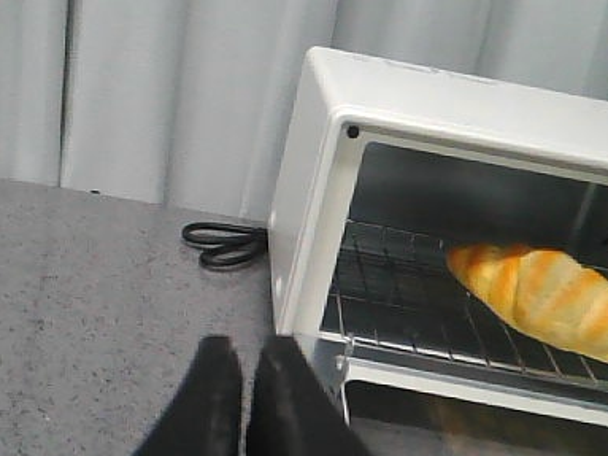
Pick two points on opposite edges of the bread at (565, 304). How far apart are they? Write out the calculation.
Physical span ≈ 5.3 cm
Endpoints: (547, 341), (584, 267)
Span in pixels = √((584 − 547)² + (341 − 267)²) = 83 px
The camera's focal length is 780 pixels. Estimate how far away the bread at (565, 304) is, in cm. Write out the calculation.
Depth = focal length × physical span / span in pixels = 780 × 5.3 / 83 = 49.8 cm
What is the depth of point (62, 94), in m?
0.76
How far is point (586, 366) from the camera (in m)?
0.52
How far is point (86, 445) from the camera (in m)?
0.45
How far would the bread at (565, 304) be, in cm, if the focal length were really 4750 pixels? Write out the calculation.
Depth = focal length × physical span / span in pixels = 4750 × 5.3 / 83 = 303.3 cm
